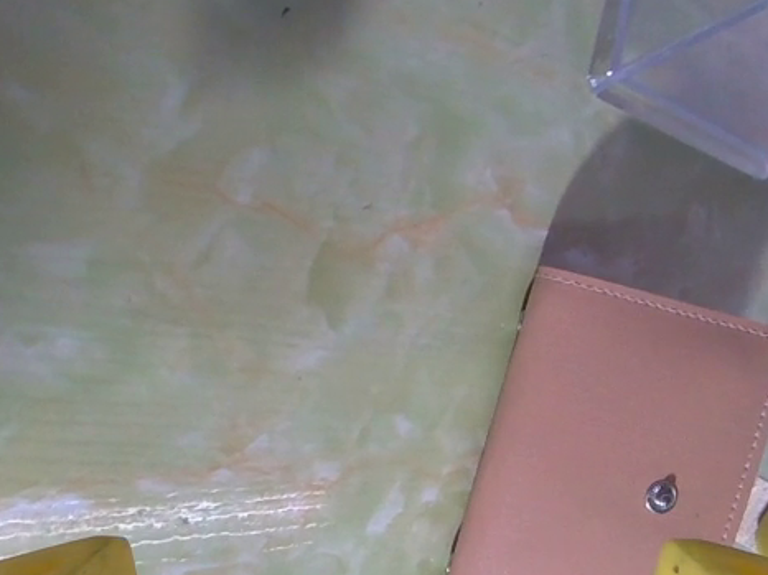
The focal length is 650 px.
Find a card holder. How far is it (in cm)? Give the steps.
Location: (636, 411)
Edge pixels: (486, 443), (740, 518)
Apparent size = √((740 - 486)² + (518 - 443)²) = 265 px
True size ≈ 7.3 cm
Distance from the camera = focal length · true size / apparent size = 650 · 7.3 / 265 = 17.9 cm
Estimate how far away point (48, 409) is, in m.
0.120
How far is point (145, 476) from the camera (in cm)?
13.4
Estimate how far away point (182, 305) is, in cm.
13.0
